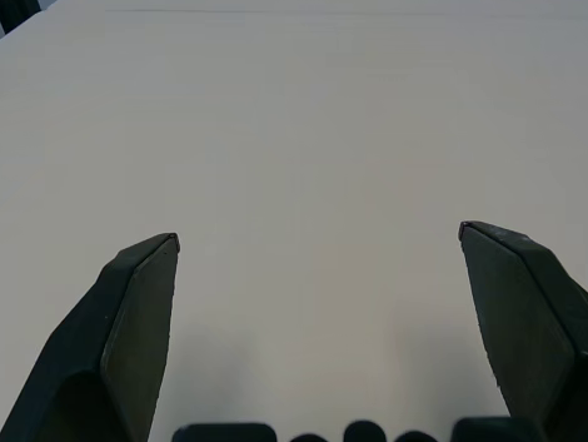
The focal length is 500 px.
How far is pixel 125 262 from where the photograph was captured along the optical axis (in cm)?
10.0

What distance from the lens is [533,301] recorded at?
0.091 meters

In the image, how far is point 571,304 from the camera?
0.284 feet

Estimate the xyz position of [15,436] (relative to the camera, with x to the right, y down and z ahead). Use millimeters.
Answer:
(-40, 31, 69)

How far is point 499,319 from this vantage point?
0.337ft

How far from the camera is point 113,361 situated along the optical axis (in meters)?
0.083

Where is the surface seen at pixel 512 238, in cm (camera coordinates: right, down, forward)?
(4.6, 0.4, 10.5)

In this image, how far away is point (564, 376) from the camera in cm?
8.2

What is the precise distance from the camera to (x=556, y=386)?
0.084 m

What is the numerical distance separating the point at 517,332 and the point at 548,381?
0.012 m

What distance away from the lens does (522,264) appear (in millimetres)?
96

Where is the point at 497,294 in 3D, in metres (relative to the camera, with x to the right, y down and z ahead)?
(0.043, 0.016, 0.104)

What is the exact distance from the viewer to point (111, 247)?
21.4 centimetres

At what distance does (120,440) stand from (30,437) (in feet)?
0.068
